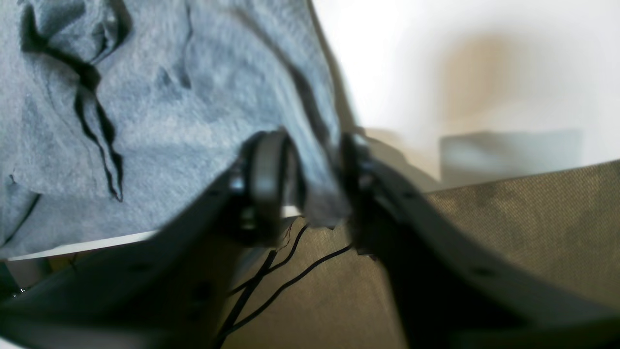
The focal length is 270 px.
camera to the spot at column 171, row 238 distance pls 2.6 in
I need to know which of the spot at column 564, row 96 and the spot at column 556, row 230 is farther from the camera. The spot at column 556, row 230
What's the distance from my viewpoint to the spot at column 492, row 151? 4.1 in
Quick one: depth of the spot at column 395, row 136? 4.5 in
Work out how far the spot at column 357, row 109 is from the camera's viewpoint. 4.5 in
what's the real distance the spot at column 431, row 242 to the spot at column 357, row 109 2.7 in
